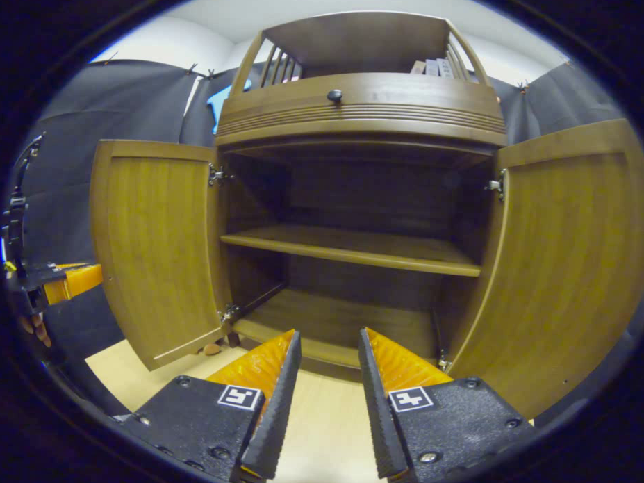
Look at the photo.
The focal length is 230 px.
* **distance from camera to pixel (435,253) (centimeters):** 39.2
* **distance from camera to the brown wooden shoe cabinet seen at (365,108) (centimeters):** 29.4
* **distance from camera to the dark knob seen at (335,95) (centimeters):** 29.1
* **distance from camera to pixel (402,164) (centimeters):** 58.2
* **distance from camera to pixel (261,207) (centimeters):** 62.9
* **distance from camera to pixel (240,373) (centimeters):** 9.2
